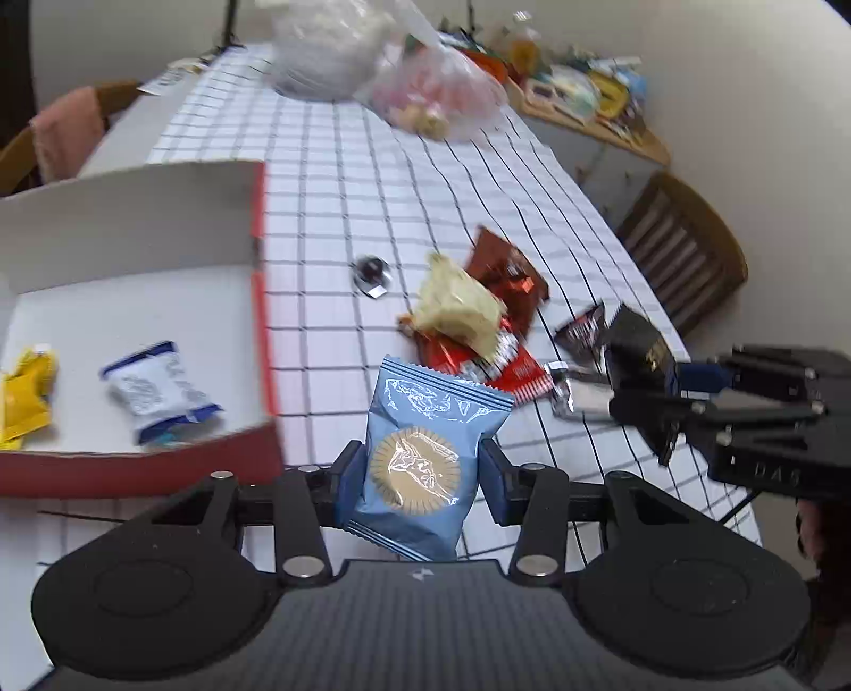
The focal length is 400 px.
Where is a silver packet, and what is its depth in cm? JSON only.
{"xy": [578, 394], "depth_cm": 32.3}
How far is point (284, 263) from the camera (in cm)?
34.2
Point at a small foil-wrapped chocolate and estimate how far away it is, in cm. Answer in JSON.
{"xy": [372, 274], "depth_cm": 35.6}
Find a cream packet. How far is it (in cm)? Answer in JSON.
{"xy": [458, 311], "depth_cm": 27.5}
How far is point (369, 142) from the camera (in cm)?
51.2
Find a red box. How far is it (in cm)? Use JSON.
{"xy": [261, 298], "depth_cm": 18.9}
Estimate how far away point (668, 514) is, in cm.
7.1
